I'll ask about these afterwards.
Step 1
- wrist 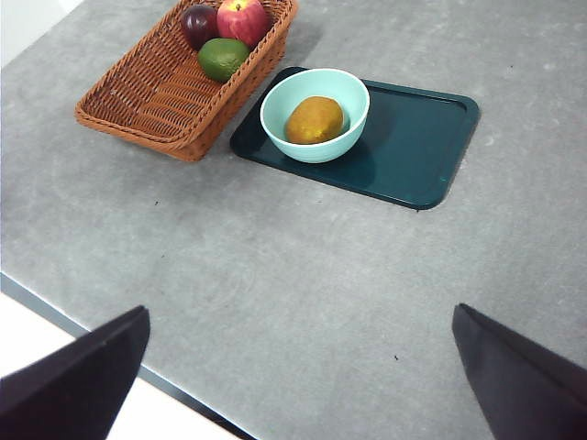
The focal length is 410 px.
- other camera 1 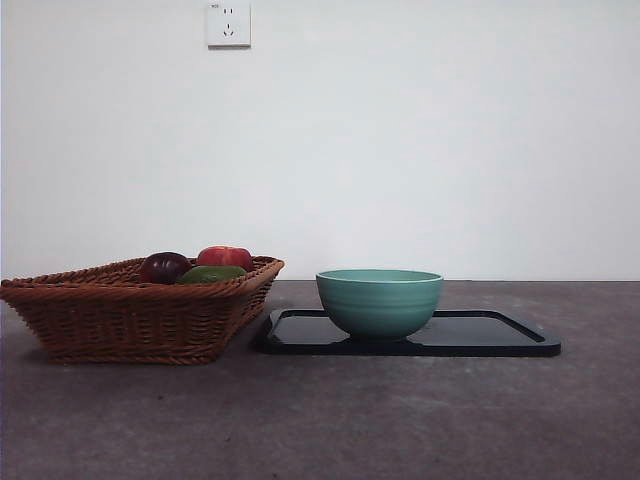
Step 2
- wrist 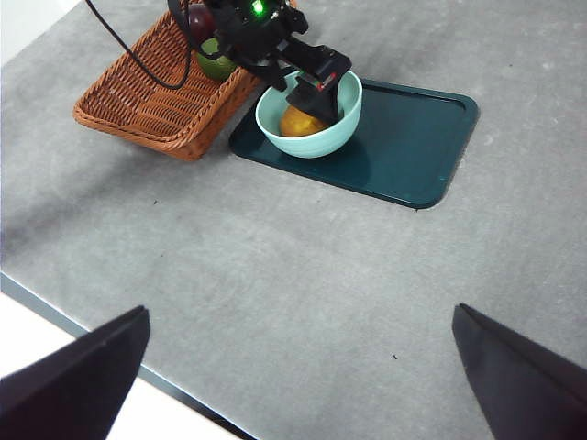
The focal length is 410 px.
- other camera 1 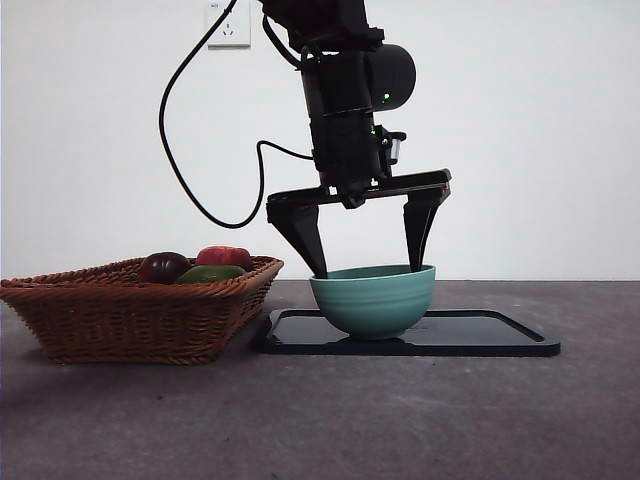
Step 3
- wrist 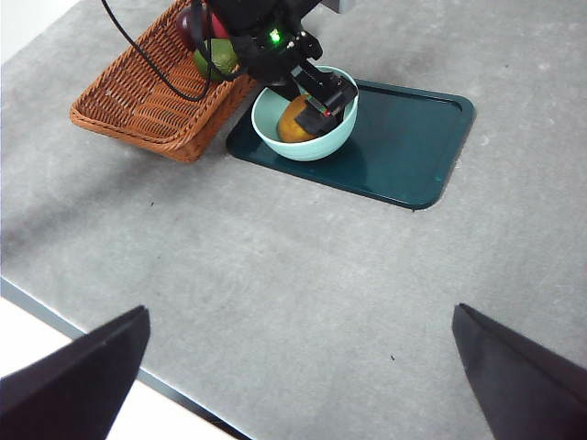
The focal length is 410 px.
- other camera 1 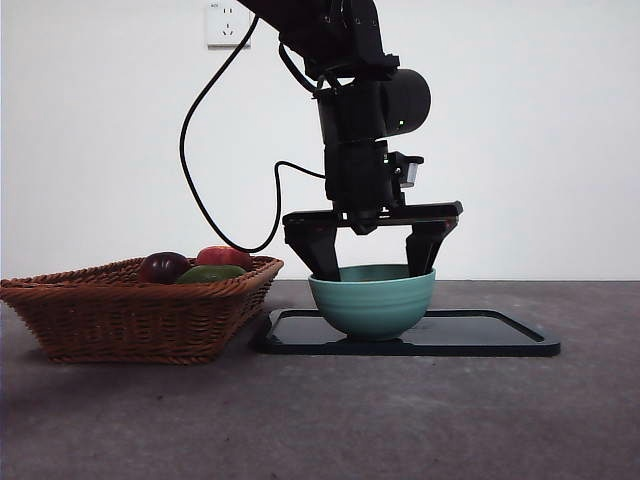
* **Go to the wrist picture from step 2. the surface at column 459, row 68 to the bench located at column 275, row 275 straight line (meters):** 0.352
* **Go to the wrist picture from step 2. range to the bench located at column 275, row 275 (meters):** 0.414
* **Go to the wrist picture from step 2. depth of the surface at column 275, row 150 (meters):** 0.501
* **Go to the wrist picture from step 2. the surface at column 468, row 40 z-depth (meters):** 0.547
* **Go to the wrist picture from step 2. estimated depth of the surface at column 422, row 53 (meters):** 0.552
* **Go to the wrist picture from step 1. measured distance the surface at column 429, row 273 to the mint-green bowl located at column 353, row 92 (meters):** 0.218
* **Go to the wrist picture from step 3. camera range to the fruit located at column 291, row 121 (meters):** 0.458
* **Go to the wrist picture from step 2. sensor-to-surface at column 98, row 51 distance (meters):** 0.704
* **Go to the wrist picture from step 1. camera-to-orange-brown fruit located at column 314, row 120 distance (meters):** 0.454
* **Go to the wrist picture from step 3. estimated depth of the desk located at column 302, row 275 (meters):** 0.408
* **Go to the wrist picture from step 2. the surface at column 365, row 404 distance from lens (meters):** 0.335
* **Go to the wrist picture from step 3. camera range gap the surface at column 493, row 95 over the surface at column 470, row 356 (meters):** 0.379
